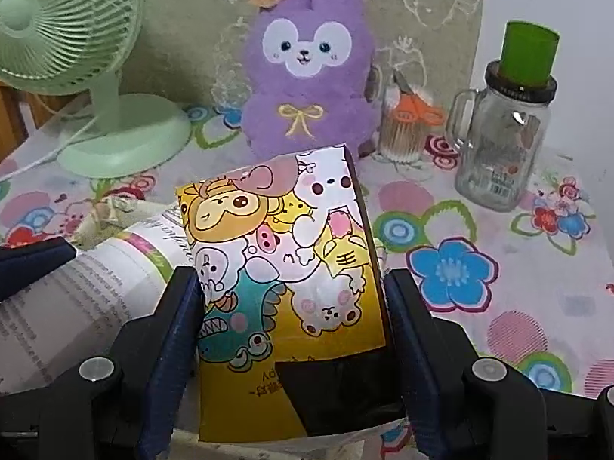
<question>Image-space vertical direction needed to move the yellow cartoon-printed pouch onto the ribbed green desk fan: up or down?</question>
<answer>up</answer>
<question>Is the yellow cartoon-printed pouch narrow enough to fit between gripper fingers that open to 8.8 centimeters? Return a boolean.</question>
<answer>True</answer>
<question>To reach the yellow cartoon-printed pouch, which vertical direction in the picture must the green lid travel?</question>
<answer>down</answer>
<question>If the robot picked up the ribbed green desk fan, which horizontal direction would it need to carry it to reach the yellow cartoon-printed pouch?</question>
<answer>right</answer>
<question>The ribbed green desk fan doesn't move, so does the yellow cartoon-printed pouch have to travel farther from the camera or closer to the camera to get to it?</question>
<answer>farther</answer>
